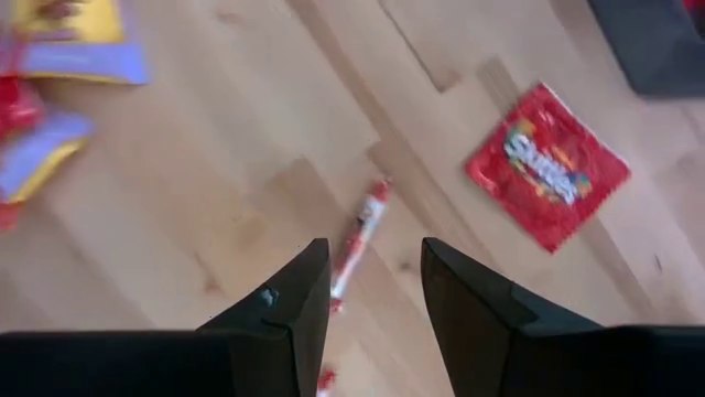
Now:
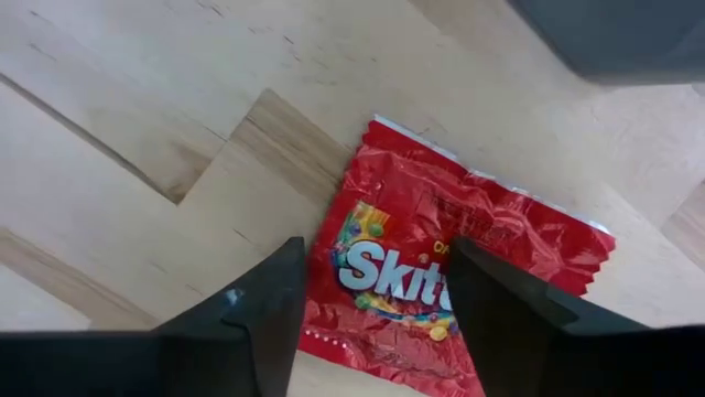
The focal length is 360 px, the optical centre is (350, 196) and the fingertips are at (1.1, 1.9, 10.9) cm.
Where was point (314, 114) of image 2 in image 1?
[514, 73]
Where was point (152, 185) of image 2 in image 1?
[429, 76]
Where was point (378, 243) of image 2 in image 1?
[527, 137]
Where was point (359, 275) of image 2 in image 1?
[514, 149]
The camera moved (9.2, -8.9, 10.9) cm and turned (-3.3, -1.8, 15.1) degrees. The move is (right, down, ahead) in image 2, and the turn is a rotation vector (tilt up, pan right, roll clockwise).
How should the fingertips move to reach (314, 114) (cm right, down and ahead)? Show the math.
Same point in image 1: (514, 73)
Lens distortion: small
Without the rotation = (514, 73) rotated by (3.3, 1.8, -15.1) degrees = (490, 6)
Parallax in x = 490 − 314 = 176 px
Pixels from centre = 490 − 350 = 140 px
Depth = (focal length × move right − pixels from centre × move ahead) / parallax = (360 × 9.2 − 140 × 10.9) / 176 = (3312 − 1526) / 176 = 1786 / 176 = 10.1 cm
Right of the camera = (x − centre x) × depth / focal length = (314 − 350) × 10.1 / 360 = -1.0 cm
Down from the camera = (y − centre y) × depth / focal length = (114 − 196) × 10.1 / 360 = -2.3 cm
Offset = (right, down, depth) − fingertips = (-1.0, -2.3, 10.1) − (1.1, 1.9, 10.9) = (-2.1, -4.2, -0.8) cm
Is that point where the fingertips would close? no
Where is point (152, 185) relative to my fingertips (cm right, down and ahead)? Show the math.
Same point in image 1: (429, 76)
Lens distortion: small
Without the rotation = (429, 76) rotated by (3.3, 1.8, -15.1) degrees = (405, 33)
Parallax in x = 405 − 152 = 253 px
Pixels from centre = 405 − 350 = 55 px
Depth = (focal length × move right − pixels from centre × move ahead) / parallax = (360 × 9.2 − 55 × 10.9) / 253 = (3312 − 599.5) / 253 = 2712.5 / 253 = 10.7 cm
Right of the camera = (x − centre x) × depth / focal length = (152 − 350) × 10.7 / 360 = -5.9 cm
Down from the camera = (y − centre y) × depth / focal length = (185 − 196) × 10.7 / 360 = -0.3 cm
Offset = (right, down, depth) − fingertips = (-5.9, -0.3, 10.7) − (1.1, 1.9, 10.9) = (-7.0, -2.2, -0.2) cm
Is that point where the fingertips would close? no
